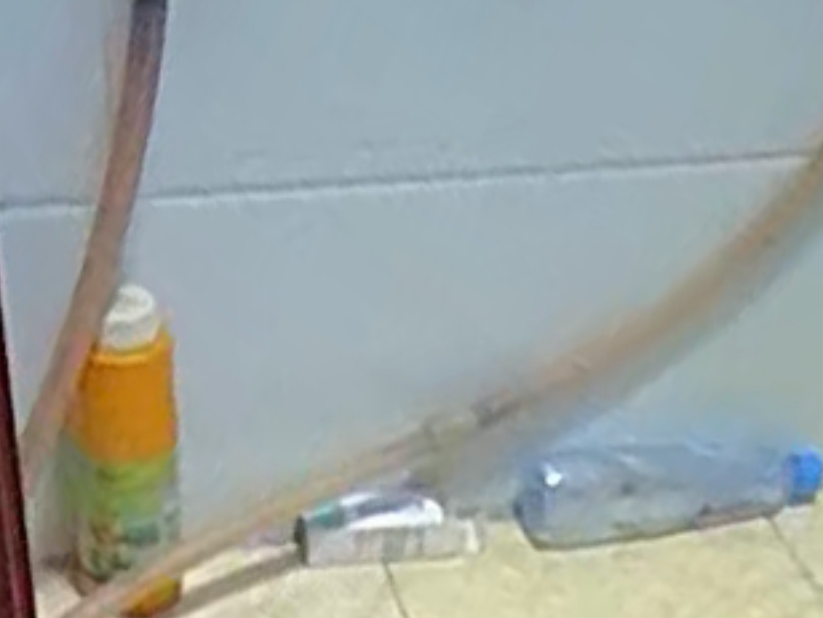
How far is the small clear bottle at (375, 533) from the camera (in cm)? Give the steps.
Edges: (292, 535), (477, 525)
Physical span ≈ 13.8 cm
Span in the image = √((477 - 292)² + (535 - 525)²) = 185 px
Focal length ≈ 1650 px
Distance = focal length × physical span / span in the image = 1650 × 13.8 / 185 = 123.1 cm
